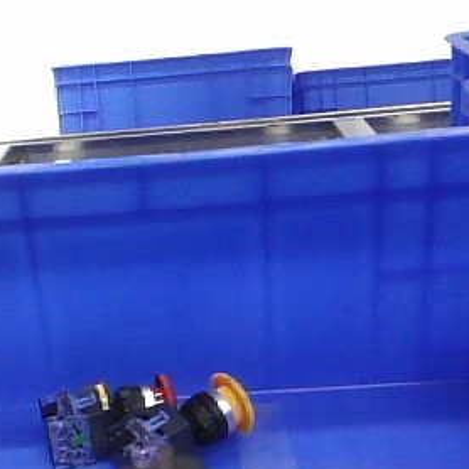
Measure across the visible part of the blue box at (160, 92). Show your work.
True size ≈ 42.6 cm
Endpoints: (58, 101), (290, 81)
Size in pixels = √((290 - 58)² + (101 - 81)²) = 233 px
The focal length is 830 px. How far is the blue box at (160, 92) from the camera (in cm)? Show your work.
Depth = focal length · true size / size in pixels = 830 · 42.6 / 233 = 151.8 cm
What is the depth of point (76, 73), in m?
1.518
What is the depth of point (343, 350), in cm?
52.0
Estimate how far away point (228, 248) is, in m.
0.492
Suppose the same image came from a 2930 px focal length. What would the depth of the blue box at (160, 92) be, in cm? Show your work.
Depth = focal length · true size / size in pixels = 2930 · 42.6 / 233 = 535.7 cm
